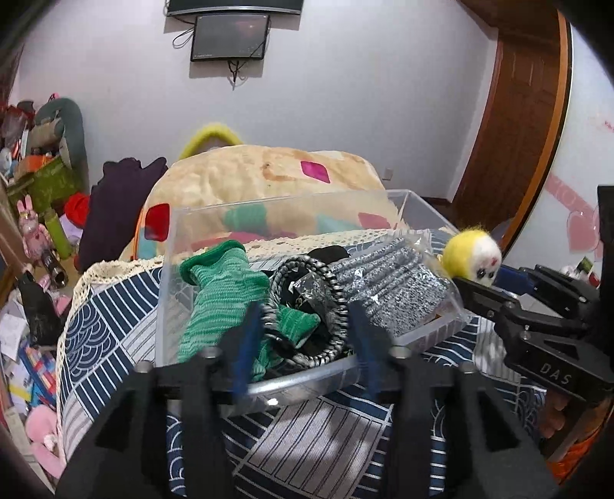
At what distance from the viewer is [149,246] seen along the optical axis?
1.428 ft

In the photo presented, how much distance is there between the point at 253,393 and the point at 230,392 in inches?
1.03

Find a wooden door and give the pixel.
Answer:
(518, 126)

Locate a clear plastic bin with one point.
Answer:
(268,387)

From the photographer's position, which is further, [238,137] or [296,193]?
[238,137]

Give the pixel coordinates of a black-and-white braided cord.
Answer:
(334,289)

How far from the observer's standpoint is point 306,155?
2.366 ft

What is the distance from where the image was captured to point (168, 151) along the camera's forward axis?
1162mm

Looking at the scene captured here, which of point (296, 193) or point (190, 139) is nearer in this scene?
point (296, 193)

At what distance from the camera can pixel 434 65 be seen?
3.827 ft

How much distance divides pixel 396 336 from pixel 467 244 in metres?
0.077

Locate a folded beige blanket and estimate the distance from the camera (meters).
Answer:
(268,180), 0.573 meters

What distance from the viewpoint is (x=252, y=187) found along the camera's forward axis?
548 mm

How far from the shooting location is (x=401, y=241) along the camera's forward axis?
14.0 cm

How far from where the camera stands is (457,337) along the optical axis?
188 millimetres

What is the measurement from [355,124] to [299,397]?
160.9cm

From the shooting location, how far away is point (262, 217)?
221mm

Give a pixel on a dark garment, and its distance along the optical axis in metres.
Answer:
(115, 207), 0.450 metres

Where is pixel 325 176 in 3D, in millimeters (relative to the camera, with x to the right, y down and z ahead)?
(52, -211, 676)

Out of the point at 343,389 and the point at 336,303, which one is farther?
the point at 343,389

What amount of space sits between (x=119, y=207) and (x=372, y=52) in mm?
1563

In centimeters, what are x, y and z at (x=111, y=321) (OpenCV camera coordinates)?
(-19.1, 7.1, 16.3)
